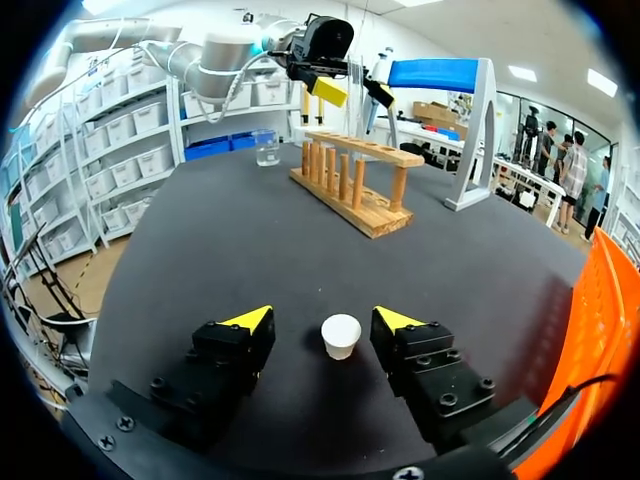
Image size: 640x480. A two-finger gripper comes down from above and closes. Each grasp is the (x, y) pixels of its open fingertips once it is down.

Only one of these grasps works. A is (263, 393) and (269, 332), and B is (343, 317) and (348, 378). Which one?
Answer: B

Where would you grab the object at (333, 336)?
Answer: [[304, 341], [374, 349]]

